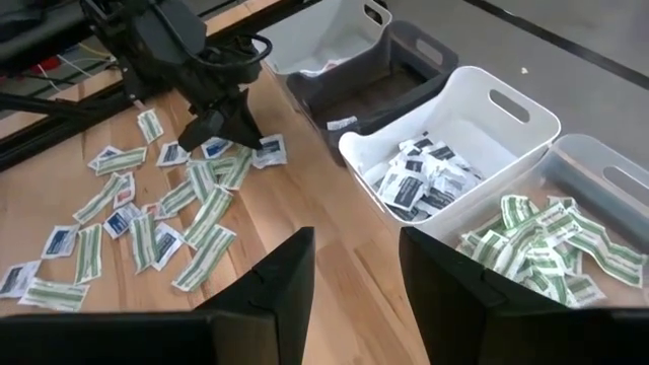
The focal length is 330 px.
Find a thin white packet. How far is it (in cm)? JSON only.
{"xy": [59, 244], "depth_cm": 46.6}
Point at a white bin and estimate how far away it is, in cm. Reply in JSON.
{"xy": [501, 142], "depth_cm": 40.0}
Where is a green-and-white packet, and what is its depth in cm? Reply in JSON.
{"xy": [88, 257], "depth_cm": 44.2}
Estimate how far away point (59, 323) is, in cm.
3.4
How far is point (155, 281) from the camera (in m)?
0.401
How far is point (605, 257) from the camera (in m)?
0.303
